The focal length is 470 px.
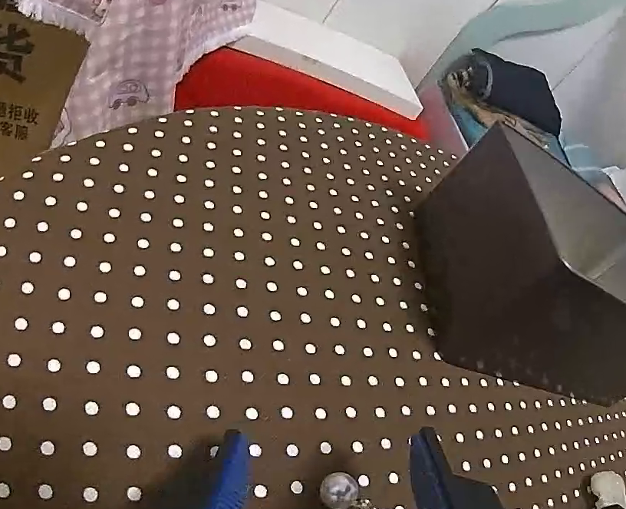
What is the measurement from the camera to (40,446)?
0.330ft

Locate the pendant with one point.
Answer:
(610, 486)

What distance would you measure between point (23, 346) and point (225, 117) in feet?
0.48

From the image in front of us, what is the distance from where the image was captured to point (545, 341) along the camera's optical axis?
176 millimetres

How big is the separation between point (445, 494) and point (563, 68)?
1733 mm

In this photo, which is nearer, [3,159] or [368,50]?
[3,159]

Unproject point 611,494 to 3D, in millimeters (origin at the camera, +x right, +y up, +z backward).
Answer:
(142, -108, -171)

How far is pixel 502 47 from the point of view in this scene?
1367 millimetres

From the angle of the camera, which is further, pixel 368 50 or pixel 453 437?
pixel 368 50

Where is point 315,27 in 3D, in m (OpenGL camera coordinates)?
(0.001, 0.664, -1.274)

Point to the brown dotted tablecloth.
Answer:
(147, 285)

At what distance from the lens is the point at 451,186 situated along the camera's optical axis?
221mm

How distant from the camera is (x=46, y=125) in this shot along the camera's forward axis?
0.69 metres

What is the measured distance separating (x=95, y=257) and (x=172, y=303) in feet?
0.10

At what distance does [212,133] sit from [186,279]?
0.08 m

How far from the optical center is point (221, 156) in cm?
20.3

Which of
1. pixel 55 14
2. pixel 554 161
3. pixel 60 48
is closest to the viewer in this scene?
pixel 554 161

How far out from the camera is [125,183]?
0.554ft

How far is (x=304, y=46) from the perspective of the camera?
1.14 m
